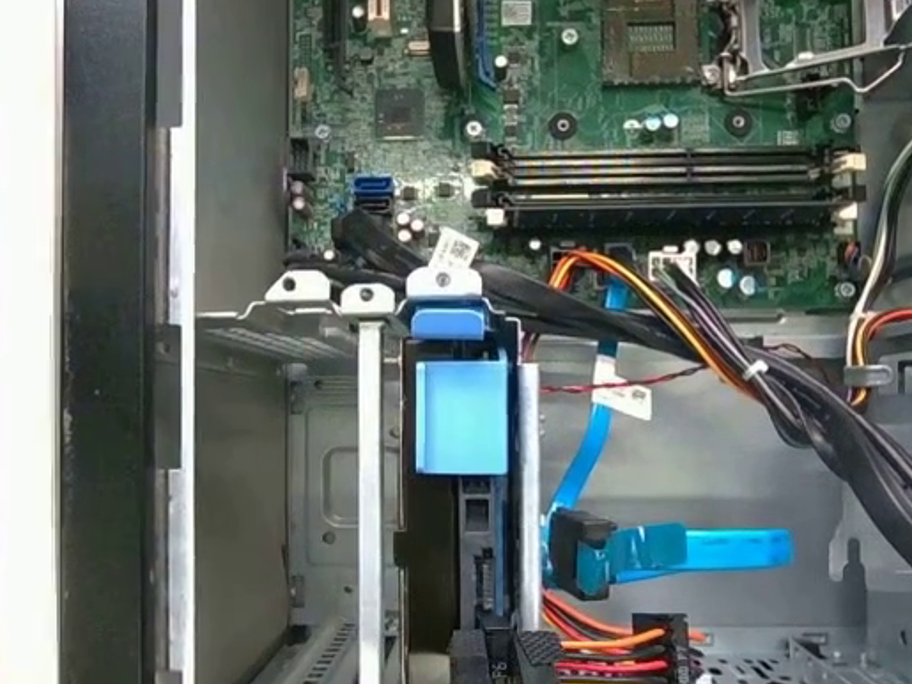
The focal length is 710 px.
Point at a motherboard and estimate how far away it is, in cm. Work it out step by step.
Position in the image: (533, 107)
Edge pixels: (291, 128), (856, 138)
Apparent size = √((856 − 291)² + (138 − 128)²) = 565 px
Real size ≈ 24.3 cm
Depth = focal length × real size ÷ apparent size = 710 × 24.3 ÷ 565 = 30.5 cm
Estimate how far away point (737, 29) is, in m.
0.294
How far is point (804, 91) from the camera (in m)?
0.297
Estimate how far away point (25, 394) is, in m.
0.331
